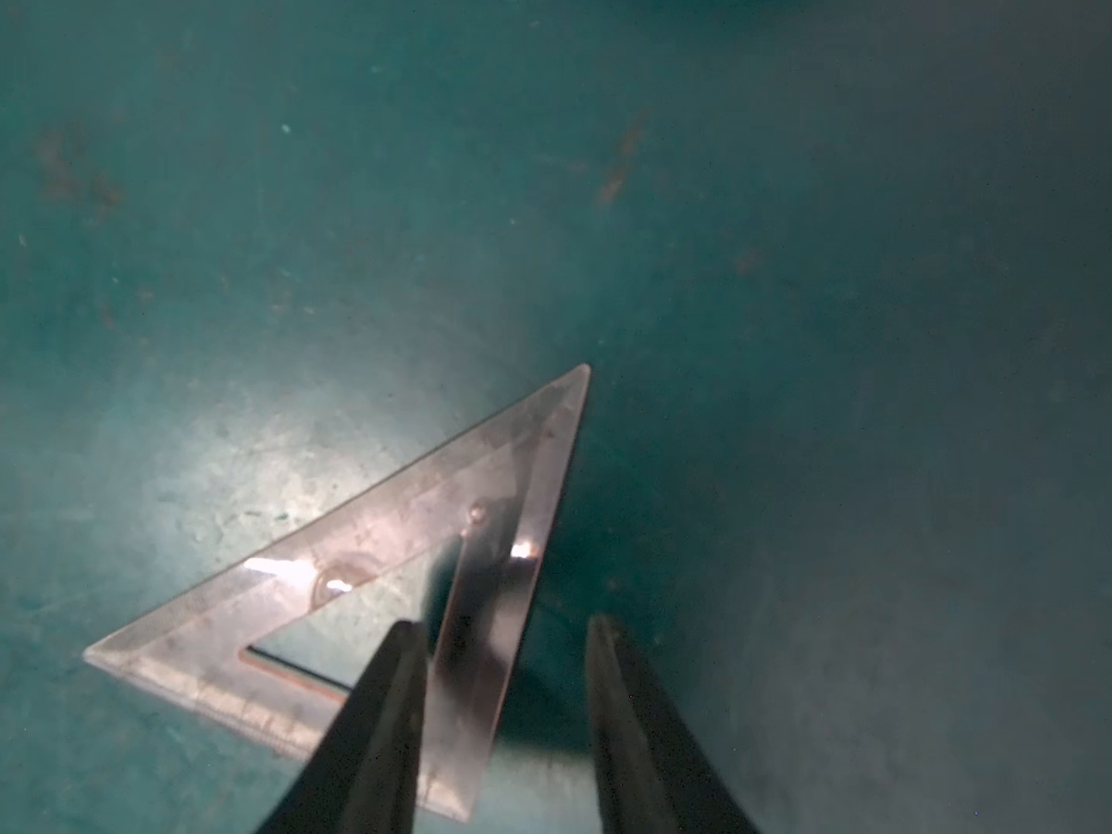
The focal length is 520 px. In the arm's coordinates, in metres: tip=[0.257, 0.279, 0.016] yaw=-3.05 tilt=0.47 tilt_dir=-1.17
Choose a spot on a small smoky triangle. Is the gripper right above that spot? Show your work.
Small smoky triangle: pixel (428, 502)
Going straight down, the gripper lands at: (497, 634)
Gap right in the image ≈ -0.015 m
Gap up in the image ≈ 0.023 m
Image right, in the arm's axes = (cos(yaw), sin(yaw)) = (cos(-3.05), sin(-3.05)) = (-0.996, -0.091)
Image up, in the arm's axes = (-sin(yaw), cos(yaw)) = (0.091, -0.996)
Move = gap right × image right + gap up × image up = -0.015 × (-0.996, -0.091) + 0.023 × (0.091, -0.996) = (0.017, -0.022) m
Target = tip + move = (0.257, 0.279) + (0.017, -0.022) = (0.274, 0.257) m
Distance to move = √(0.017² + (-0.022)²) = 0.028 m
Lined up (within 0.02 m)? 0.028 ≥ 0.02, so no
